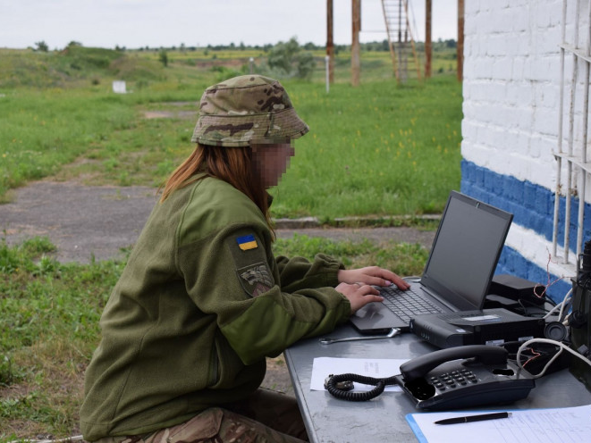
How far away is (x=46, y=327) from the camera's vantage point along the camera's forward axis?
504 centimetres

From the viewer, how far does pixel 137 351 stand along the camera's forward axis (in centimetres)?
224

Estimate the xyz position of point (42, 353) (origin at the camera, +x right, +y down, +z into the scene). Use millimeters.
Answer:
(-1642, 856, 4664)

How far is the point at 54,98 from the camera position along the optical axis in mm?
24661

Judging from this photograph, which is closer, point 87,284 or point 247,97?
point 247,97

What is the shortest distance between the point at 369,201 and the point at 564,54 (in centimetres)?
471

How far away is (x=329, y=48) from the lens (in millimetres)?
26099

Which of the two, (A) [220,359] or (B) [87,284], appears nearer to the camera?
(A) [220,359]

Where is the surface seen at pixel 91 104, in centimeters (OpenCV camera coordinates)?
(-637, -367, 2249)

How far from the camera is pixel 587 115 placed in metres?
3.30

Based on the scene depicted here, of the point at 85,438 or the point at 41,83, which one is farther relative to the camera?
the point at 41,83

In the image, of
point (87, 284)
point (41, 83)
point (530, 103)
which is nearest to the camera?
point (530, 103)

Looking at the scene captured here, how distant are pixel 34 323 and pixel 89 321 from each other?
392 mm

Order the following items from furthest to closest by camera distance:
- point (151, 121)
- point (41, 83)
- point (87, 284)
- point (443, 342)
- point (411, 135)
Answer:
point (41, 83) → point (151, 121) → point (411, 135) → point (87, 284) → point (443, 342)

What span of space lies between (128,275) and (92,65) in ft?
164

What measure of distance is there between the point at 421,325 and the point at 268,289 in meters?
0.51

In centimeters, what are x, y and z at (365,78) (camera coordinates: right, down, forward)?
(387, -796, 4016)

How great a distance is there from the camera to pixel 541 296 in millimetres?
2672

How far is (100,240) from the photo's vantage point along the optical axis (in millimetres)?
7661

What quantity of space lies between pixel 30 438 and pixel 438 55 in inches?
2771

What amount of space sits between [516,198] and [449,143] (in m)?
7.68

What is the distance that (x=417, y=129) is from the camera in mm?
13504

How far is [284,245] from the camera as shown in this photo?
691cm
